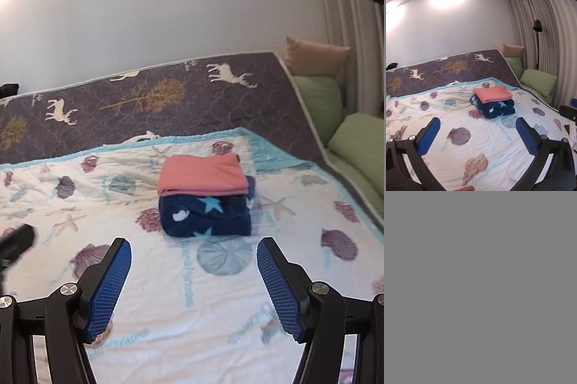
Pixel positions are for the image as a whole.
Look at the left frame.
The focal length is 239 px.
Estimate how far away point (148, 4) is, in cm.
108.6
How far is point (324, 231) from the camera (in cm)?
45.3
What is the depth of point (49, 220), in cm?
54.7
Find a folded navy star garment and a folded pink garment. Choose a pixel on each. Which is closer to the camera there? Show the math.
Folded navy star garment: pixel (207, 216), depth: about 44.9 cm
Folded pink garment: pixel (203, 174), depth: about 49.5 cm
Comparison: 44.9 < 49.5
Closer: folded navy star garment
